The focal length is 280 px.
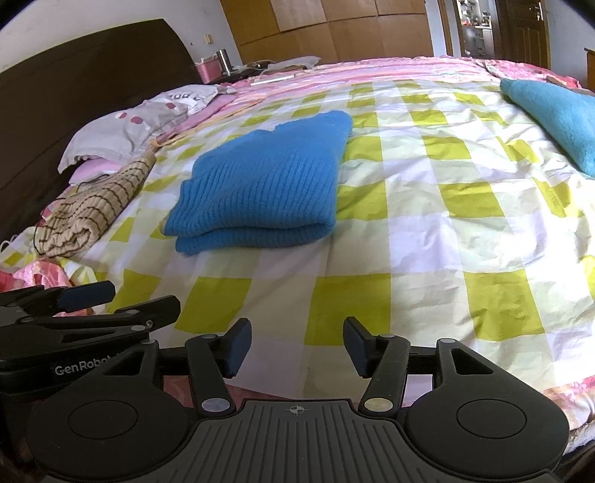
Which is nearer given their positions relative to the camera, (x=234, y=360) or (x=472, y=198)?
(x=234, y=360)

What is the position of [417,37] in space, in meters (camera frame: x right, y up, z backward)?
(0.994, 1.826, -1.600)

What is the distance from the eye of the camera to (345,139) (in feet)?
1.04

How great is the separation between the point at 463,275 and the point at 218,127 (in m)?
0.63

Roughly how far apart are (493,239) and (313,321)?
158 millimetres

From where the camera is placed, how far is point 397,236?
0.21m

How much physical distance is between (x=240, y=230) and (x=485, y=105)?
500 millimetres

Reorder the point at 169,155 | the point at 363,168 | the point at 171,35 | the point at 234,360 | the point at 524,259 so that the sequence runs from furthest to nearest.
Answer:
1. the point at 171,35
2. the point at 169,155
3. the point at 363,168
4. the point at 524,259
5. the point at 234,360

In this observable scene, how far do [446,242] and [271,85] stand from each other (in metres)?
1.12

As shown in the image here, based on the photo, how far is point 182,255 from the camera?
27.4 centimetres

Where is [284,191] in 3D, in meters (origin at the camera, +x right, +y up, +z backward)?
(-0.011, 0.055, -0.225)

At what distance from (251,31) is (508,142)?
2.51 meters

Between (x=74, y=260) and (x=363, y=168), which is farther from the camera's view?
(x=74, y=260)

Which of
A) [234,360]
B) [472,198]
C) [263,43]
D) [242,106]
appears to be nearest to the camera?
[234,360]

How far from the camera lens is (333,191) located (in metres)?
0.23

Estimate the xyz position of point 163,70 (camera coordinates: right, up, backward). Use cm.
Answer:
(-71.9, 100.1, -110.6)

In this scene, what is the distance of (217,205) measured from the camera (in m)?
0.23

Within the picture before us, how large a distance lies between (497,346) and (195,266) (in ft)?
0.85

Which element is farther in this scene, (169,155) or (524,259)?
(169,155)

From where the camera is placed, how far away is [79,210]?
1.252 ft

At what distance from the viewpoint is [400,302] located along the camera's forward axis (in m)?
0.18

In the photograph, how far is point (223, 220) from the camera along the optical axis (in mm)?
234

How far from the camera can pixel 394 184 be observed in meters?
0.26
